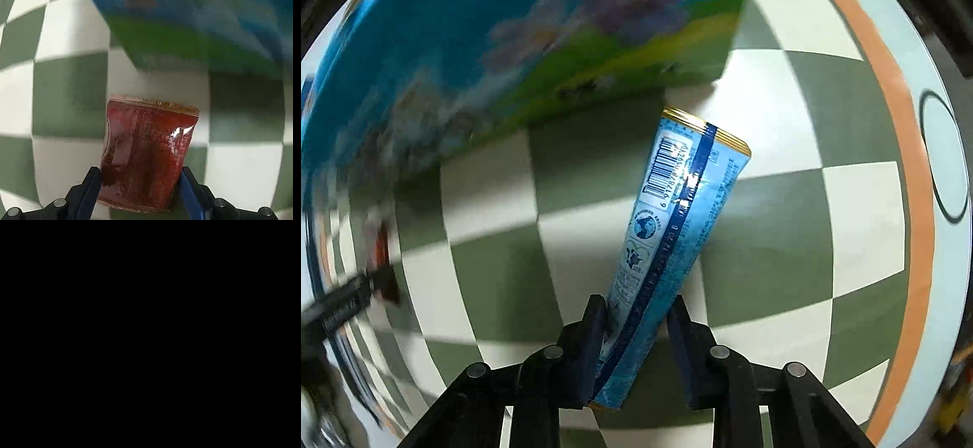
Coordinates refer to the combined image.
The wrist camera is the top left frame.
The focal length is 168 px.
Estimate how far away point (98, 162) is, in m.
0.133
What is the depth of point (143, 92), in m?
0.127
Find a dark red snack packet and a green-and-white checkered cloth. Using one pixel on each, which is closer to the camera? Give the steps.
Dark red snack packet: at (148, 156), depth ≈ 10.2 cm
Green-and-white checkered cloth: at (9, 93), depth ≈ 14.4 cm
Depths: 10.2 < 14.4
Closer: dark red snack packet
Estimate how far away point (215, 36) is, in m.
0.063
